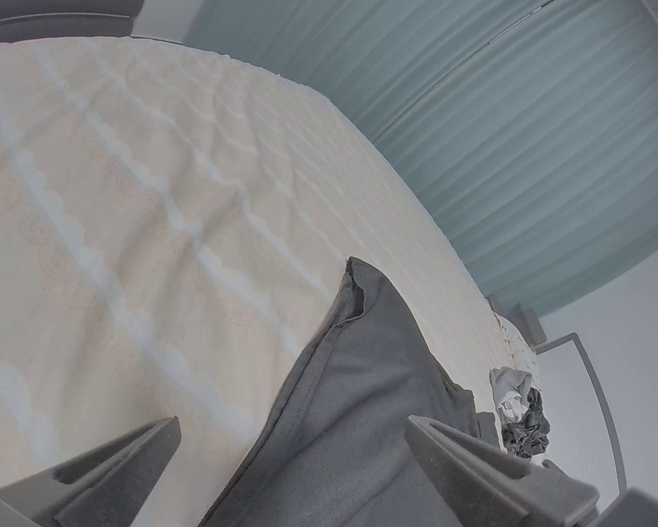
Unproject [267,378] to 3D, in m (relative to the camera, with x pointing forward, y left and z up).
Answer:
(0.152, 0.041, -0.078)

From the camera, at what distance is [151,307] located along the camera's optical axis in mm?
120

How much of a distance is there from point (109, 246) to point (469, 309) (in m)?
0.962

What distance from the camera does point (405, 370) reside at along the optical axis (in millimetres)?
277

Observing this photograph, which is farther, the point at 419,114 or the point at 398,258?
the point at 419,114

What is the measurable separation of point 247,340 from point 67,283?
0.390 feet

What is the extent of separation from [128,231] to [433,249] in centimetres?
84.3

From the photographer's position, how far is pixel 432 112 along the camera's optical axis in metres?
1.288

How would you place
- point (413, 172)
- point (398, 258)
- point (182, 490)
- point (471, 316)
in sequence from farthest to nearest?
point (413, 172) > point (471, 316) > point (398, 258) > point (182, 490)

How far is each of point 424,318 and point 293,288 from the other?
0.974 ft

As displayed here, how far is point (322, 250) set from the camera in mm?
295

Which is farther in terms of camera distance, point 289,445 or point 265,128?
point 265,128

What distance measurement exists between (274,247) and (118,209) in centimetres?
13.8

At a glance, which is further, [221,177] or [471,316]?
[471,316]

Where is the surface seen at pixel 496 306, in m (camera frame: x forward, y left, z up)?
(1.607, -1.216, -0.268)

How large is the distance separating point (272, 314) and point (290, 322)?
0.019 metres

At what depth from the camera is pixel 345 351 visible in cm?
22.1

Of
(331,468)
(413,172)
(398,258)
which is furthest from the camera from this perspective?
(413,172)

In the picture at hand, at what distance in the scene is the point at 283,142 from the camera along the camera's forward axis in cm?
39.7

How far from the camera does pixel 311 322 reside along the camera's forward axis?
0.215 m

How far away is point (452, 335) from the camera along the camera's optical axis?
1.670 ft

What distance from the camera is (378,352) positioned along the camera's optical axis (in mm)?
257

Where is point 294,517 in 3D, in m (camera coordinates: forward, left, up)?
(0.102, 0.015, -0.155)
